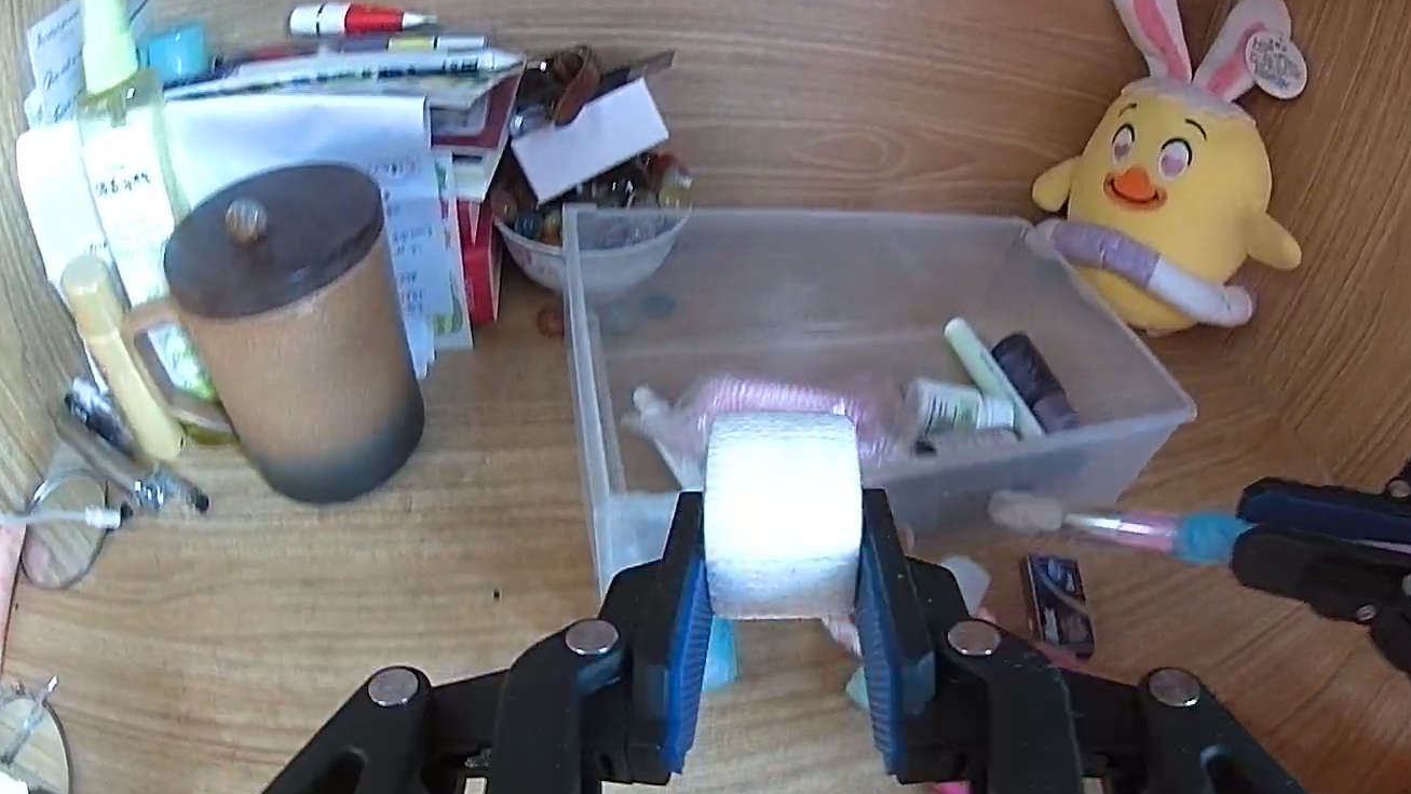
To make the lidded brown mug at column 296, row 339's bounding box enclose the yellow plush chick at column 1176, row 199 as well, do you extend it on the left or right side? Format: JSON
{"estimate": "right"}
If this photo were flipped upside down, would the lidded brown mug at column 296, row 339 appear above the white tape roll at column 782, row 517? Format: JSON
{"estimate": "no"}
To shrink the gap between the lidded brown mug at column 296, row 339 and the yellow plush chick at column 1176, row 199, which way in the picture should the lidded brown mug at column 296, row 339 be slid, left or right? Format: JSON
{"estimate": "right"}
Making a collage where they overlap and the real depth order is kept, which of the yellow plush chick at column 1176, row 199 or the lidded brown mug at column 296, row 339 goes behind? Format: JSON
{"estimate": "the yellow plush chick"}
